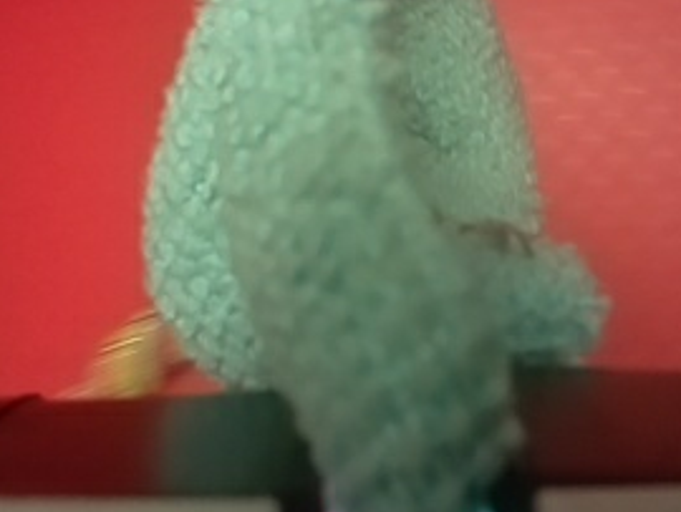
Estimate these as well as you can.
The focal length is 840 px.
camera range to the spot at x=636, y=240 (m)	0.212
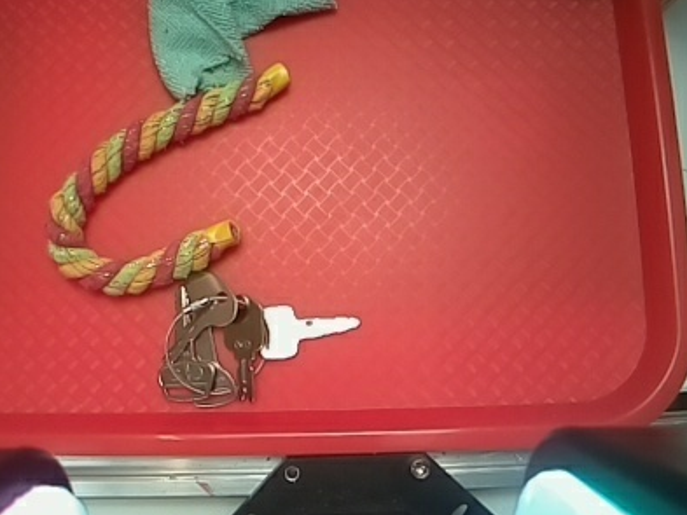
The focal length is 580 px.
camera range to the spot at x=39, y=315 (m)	0.275
